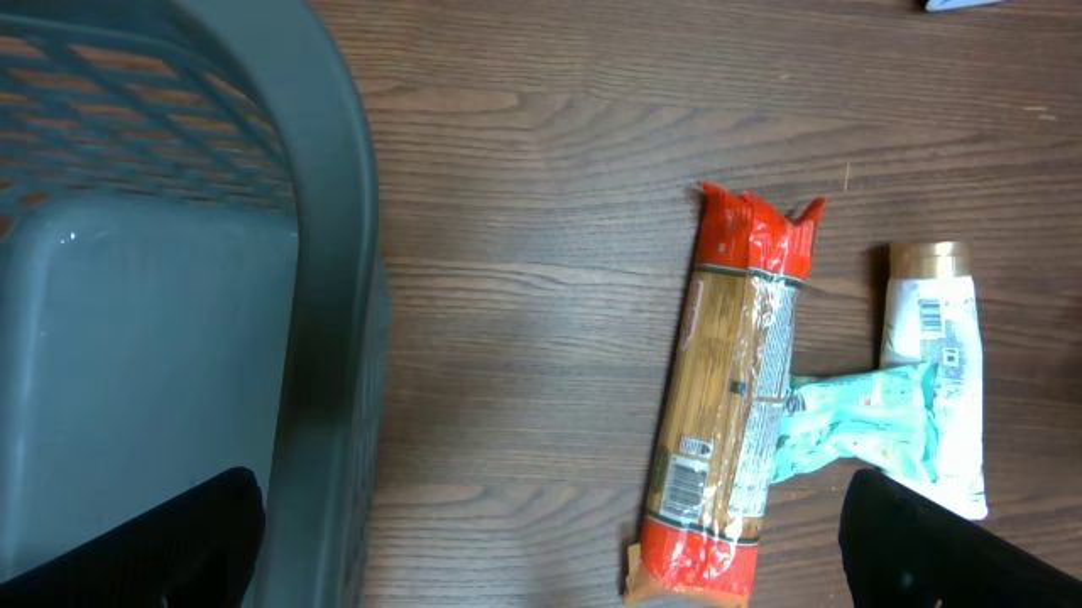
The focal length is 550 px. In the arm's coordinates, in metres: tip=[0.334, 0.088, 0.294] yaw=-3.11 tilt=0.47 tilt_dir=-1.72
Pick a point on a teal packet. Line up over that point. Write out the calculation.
Teal packet: at (857, 416)
Where the gripper would land: (502, 353)
Offset right in the image ≈ 0.250 m
Offset up in the image ≈ -0.040 m
Image right, in the arm's axes = (cos(yaw), sin(yaw)) = (cos(-3.11), sin(-3.11)) = (-1.000, -0.032)
Image up, in the arm's axes = (-sin(yaw), cos(yaw)) = (0.032, -1.000)
Move = offset right × image right + offset up × image up = 0.250 × (-1.000, -0.032) + (-0.040) × (0.032, -1.000) = (-0.251, 0.032) m
New position = tip + move = (0.334, 0.088) + (-0.251, 0.032) = (0.083, 0.120) m
Distance to move = √((-0.251)² + 0.032²) = 0.253 m
Lined up before the move (within 0.02 m)? 0.253 ≥ 0.02, so no
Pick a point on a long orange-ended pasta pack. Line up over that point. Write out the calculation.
Long orange-ended pasta pack: at (694, 558)
Where the gripper would land: (502, 353)
Offset right in the image ≈ 0.133 m
Offset up in the image ≈ -0.138 m
Image right, in the arm's axes = (cos(yaw), sin(yaw)) = (cos(-3.11), sin(-3.11)) = (-1.000, -0.032)
Image up, in the arm's axes = (-sin(yaw), cos(yaw)) = (0.032, -1.000)
Move = offset right × image right + offset up × image up = 0.133 × (-1.000, -0.032) + (-0.138) × (0.032, -1.000) = (-0.137, 0.134) m
New position = tip + move = (0.334, 0.088) + (-0.137, 0.134) = (0.197, 0.222) m
Distance to move = √((-0.137)² + 0.134²) = 0.192 m
Lined up before the move (within 0.02 m)? 0.192 ≥ 0.02, so no
